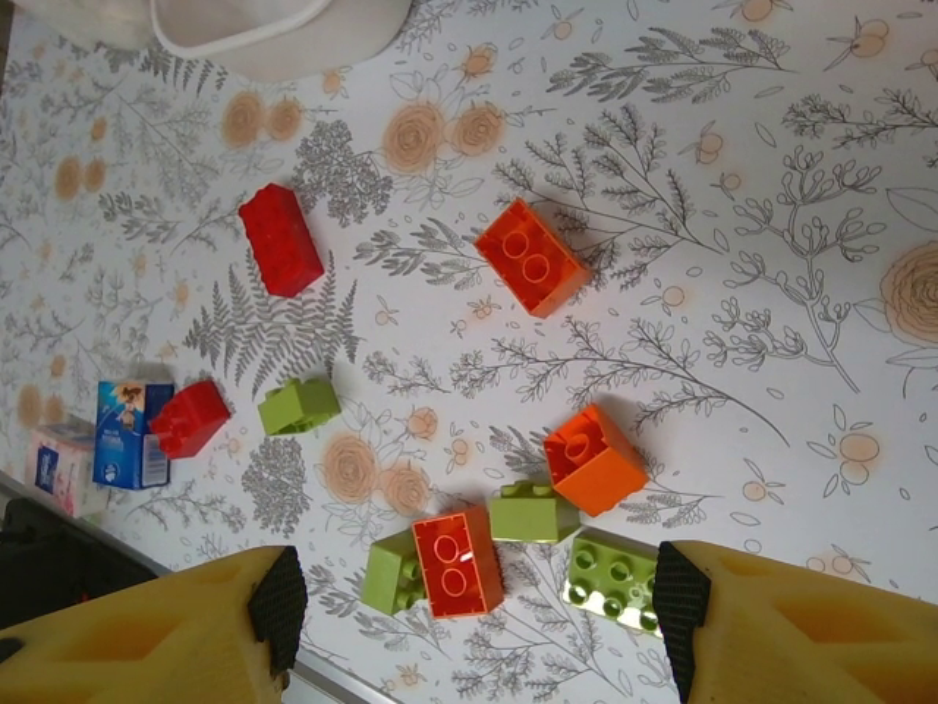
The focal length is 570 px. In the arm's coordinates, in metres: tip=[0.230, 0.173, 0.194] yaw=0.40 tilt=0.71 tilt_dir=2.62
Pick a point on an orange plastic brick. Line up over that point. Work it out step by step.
Orange plastic brick: pixel (535, 264)
Where the gripper would land: (668, 467)
Error right in the image ≈ -0.050 m
Error up in the image ≈ 0.094 m
Image right, in the arm's axes = (cos(yaw), sin(yaw)) = (cos(0.40), sin(0.40)) = (0.921, 0.389)
Image up, in the arm's axes = (-sin(yaw), cos(yaw)) = (-0.389, 0.921)
Move = error right × image right + error up × image up = -0.050 × (0.921, 0.389) + 0.094 × (-0.389, 0.921) = (-0.083, 0.067) m
New position = tip + move = (0.230, 0.173) + (-0.083, 0.067) = (0.147, 0.240) m
Length of the move = √((-0.083)² + 0.067²) = 0.107 m
Lined up already (within 0.02 m)? 0.107 ≥ 0.02, so no
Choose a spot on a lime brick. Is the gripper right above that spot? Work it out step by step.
Lime brick: pixel (529, 512)
Where the gripper would land: (668, 467)
Error right in the image ≈ -0.054 m
Error up in the image ≈ -0.017 m
Image right, in the arm's axes = (cos(yaw), sin(yaw)) = (cos(0.40), sin(0.40)) = (0.921, 0.389)
Image up, in the arm's axes = (-sin(yaw), cos(yaw)) = (-0.389, 0.921)
Move = error right × image right + error up × image up = -0.054 × (0.921, 0.389) + (-0.017) × (-0.389, 0.921) = (-0.043, -0.037) m
New position = tip + move = (0.230, 0.173) + (-0.043, -0.037) = (0.187, 0.136) m
Length of the move = √((-0.043)² + (-0.037)²) = 0.057 m
Lined up (within 0.02 m)? 0.057 ≥ 0.02, so no
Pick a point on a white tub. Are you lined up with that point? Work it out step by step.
White tub: pixel (268, 40)
Where the gripper would land: (668, 467)
Error right in the image ≈ -0.179 m
Error up in the image ≈ 0.226 m
Image right, in the arm's axes = (cos(yaw), sin(yaw)) = (cos(0.40), sin(0.40)) = (0.921, 0.389)
Image up, in the arm's axes = (-sin(yaw), cos(yaw)) = (-0.389, 0.921)
Move = error right × image right + error up × image up = -0.179 × (0.921, 0.389) + 0.226 × (-0.389, 0.921) = (-0.253, 0.139) m
New position = tip + move = (0.230, 0.173) + (-0.253, 0.139) = (-0.023, 0.312) m
Length of the move = √((-0.253)² + 0.139²) = 0.289 m
Lined up (within 0.02 m)? 0.289 ≥ 0.02, so no
